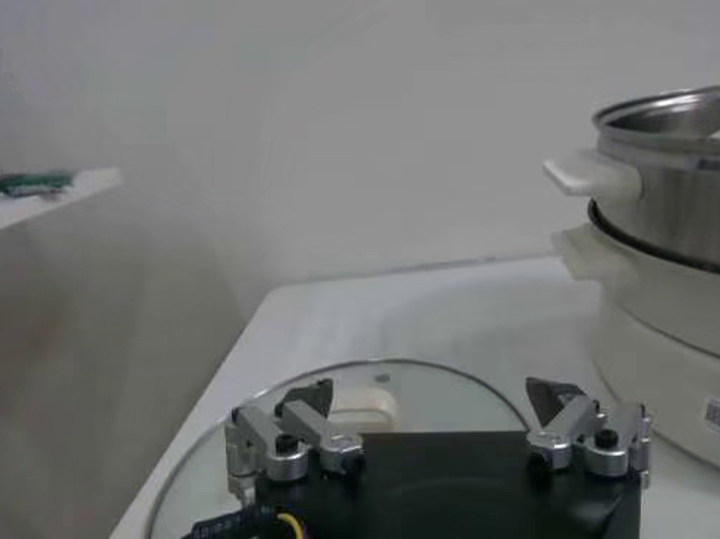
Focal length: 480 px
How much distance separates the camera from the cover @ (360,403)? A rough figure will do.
Roughly 0.33 metres from the viewpoint.
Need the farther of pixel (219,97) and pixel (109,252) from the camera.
The farther one is pixel (109,252).
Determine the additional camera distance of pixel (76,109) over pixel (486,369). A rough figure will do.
0.21 metres farther.
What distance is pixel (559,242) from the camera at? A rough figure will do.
0.37 metres or so.
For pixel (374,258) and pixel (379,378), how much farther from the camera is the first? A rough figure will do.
Approximately 0.24 metres.
